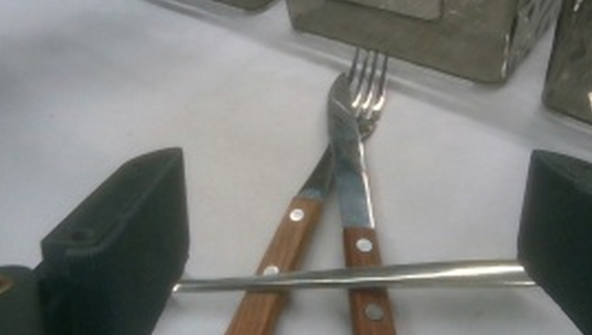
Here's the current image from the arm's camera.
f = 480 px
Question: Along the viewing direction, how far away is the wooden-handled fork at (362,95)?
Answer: 26.2 centimetres

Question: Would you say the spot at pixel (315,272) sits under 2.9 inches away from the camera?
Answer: No

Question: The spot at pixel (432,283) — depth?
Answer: 16.3 centimetres

